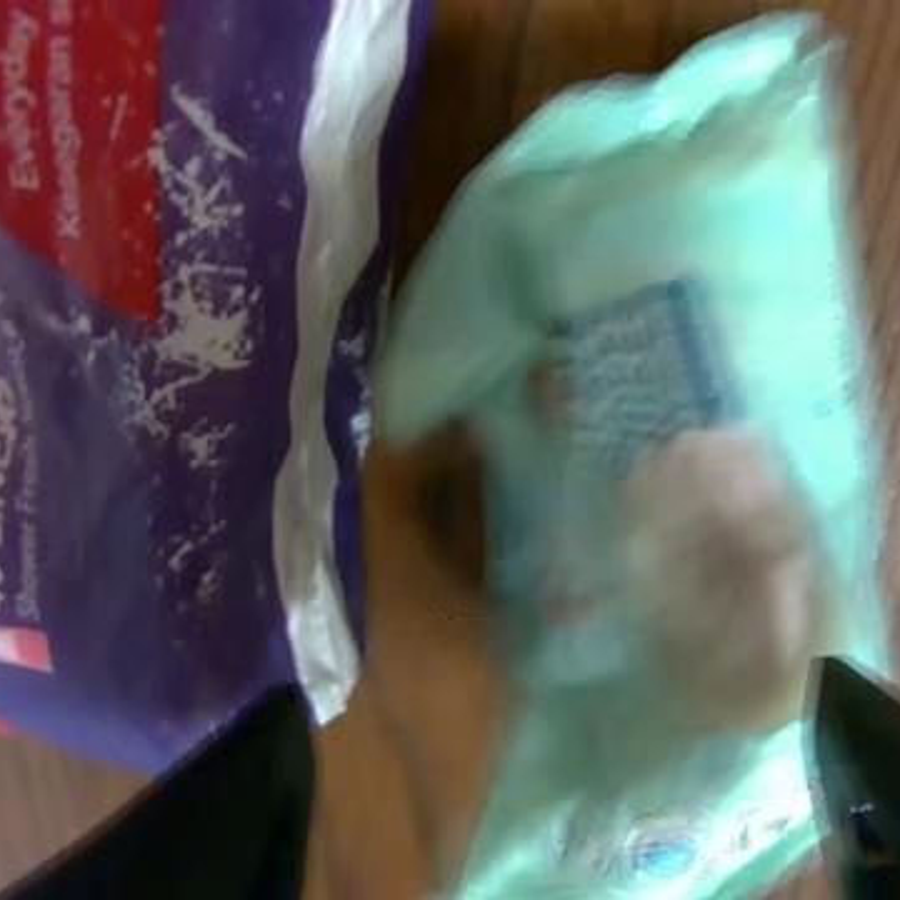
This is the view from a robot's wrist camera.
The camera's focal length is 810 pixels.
Is the teal packet leftward or rightward of the gripper? Answer in JSON.
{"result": "right"}
How much more must the gripper move forward for its fingers to be level with the teal packet (cm)? A rough figure will do. Answer in JSON.
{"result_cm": 4}
wrist view, fingers at the teal packet, up or down? Answer in JSON.
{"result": "up"}
